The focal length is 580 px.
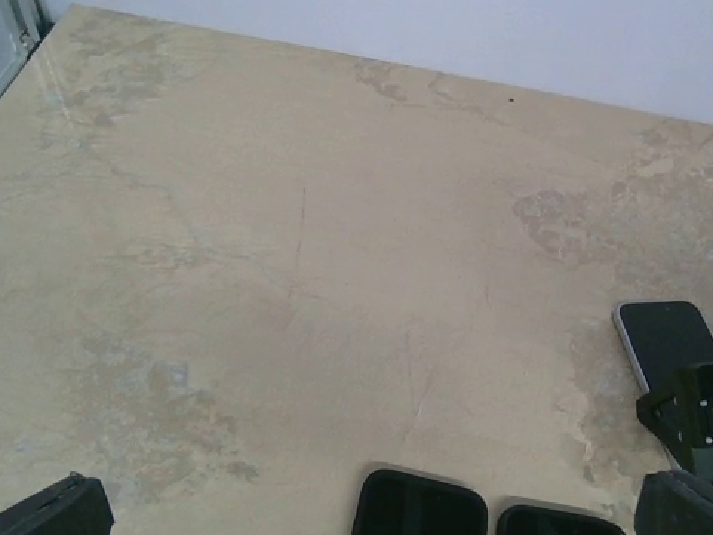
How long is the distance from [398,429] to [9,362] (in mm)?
247

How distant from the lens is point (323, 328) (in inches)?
15.85

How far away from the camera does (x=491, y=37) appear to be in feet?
1.869

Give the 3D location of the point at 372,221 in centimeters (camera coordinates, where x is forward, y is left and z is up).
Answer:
(46.8, -1.3, 3.6)

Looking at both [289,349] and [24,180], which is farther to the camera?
[24,180]

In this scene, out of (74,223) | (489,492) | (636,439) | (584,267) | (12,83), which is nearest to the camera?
(489,492)

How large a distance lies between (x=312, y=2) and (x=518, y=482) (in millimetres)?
463

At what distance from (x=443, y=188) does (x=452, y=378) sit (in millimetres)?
180

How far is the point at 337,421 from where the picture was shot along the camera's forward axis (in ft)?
1.190

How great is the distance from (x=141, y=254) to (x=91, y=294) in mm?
45

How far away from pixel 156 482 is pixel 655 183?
1.623ft

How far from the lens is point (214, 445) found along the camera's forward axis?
13.53 inches

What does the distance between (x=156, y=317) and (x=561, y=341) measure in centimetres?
28.8

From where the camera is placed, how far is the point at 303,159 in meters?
0.500

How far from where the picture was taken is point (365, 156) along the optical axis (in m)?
0.513

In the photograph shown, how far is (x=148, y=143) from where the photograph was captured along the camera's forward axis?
1.603ft

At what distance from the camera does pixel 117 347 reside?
0.374 m

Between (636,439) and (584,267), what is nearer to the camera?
(636,439)

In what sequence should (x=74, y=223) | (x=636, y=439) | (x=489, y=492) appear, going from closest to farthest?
(x=489, y=492), (x=636, y=439), (x=74, y=223)

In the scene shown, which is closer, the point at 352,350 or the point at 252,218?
the point at 352,350

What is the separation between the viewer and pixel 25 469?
12.67 inches

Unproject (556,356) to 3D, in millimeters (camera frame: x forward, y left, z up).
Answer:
(412, -144, -64)

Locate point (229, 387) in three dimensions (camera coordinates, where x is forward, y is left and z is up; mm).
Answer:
(367, 81, -77)
